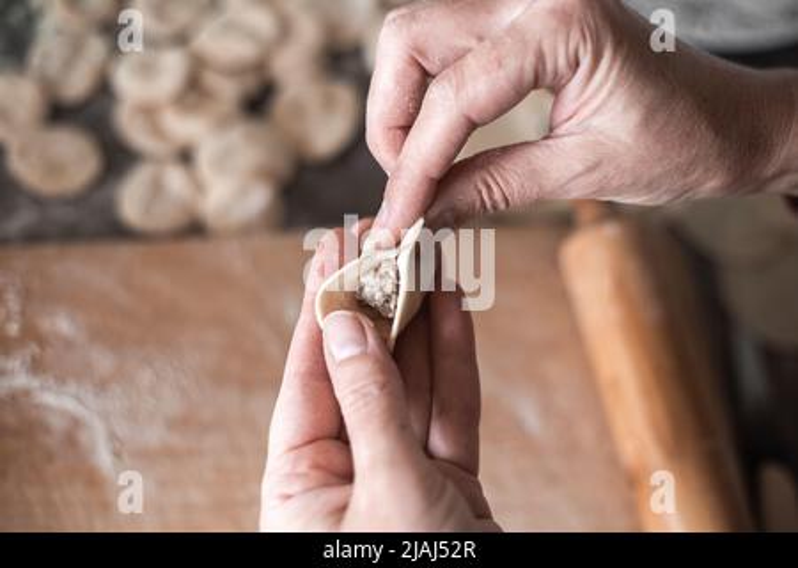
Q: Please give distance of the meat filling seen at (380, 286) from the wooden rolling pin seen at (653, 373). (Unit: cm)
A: 15.8 centimetres
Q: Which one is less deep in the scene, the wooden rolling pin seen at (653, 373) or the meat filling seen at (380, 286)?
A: the meat filling
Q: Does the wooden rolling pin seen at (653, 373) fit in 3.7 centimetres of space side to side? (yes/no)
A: no
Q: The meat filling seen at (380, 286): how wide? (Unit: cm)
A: 1.9 centimetres
